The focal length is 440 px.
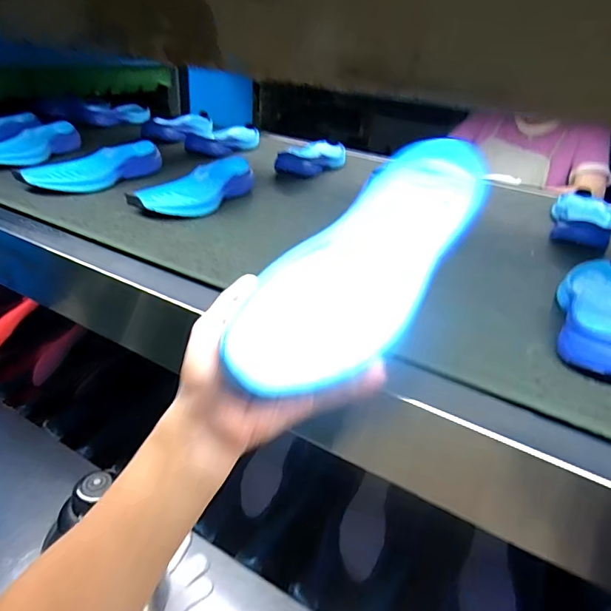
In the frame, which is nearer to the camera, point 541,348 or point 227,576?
point 541,348

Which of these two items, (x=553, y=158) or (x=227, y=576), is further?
(x=553, y=158)

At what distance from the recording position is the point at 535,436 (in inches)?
13.25

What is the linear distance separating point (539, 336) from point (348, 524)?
0.45m

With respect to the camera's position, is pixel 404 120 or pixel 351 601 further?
pixel 404 120

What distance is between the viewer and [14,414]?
0.84 meters

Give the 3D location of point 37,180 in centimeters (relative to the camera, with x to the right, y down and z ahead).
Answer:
(-39.0, -18.1, 64.4)

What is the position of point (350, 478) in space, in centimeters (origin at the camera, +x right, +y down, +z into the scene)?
(7.7, 29.3, 75.2)

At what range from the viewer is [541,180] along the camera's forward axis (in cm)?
119.9

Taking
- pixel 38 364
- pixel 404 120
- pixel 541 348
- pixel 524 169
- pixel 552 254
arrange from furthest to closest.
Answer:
pixel 404 120
pixel 524 169
pixel 38 364
pixel 552 254
pixel 541 348

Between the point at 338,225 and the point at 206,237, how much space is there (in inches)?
12.28

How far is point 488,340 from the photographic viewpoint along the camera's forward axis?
16.51 inches

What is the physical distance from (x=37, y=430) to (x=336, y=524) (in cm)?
57.5

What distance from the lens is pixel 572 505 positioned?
661 mm

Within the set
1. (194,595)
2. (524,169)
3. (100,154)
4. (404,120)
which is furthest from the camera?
(404,120)

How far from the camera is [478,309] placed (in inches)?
18.21

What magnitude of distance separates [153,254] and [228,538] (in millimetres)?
468

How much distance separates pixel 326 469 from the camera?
0.77 metres

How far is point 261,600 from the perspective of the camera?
1.946 ft

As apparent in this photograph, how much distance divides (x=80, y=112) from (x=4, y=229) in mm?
639

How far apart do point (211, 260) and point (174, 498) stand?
32.2 centimetres

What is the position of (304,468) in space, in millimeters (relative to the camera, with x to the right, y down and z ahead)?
(-2, 282, 766)

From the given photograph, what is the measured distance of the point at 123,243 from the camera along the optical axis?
0.55 metres
